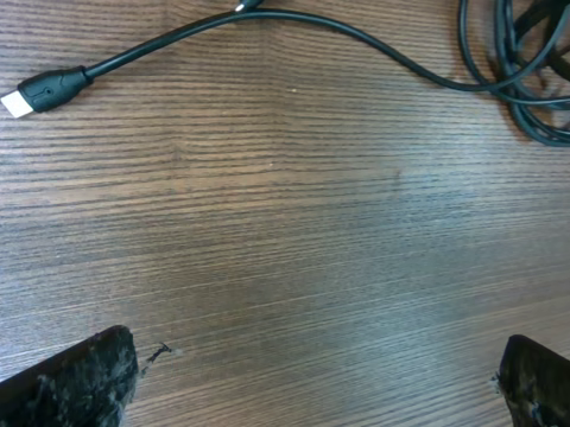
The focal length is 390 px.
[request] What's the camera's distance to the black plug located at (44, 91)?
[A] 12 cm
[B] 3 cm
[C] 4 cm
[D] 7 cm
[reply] A
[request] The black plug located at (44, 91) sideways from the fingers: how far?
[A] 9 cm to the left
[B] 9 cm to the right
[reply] A
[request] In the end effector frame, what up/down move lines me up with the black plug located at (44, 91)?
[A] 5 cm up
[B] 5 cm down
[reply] A
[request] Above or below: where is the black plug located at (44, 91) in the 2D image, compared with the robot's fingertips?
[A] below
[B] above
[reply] B
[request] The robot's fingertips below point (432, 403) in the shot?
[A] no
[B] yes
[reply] A
